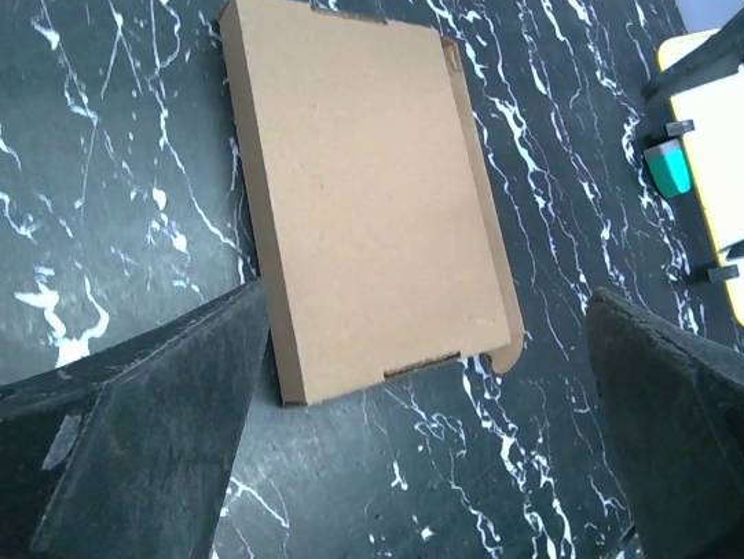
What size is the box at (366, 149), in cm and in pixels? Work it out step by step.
True span ~ 19.4 cm
Edges: (343, 14), (404, 372)
Apparent span = sqrt((404 - 343)**2 + (372 - 14)**2) = 363 px
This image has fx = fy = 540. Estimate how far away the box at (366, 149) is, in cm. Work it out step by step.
Depth = focal length * true span / apparent span = 540 * 19.4 / 363 = 28.9 cm
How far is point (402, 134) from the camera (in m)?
0.301
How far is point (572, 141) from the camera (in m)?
0.459
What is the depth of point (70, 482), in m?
0.069
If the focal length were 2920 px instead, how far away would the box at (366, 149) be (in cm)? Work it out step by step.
Depth = focal length * true span / apparent span = 2920 * 19.4 / 363 = 156.1 cm
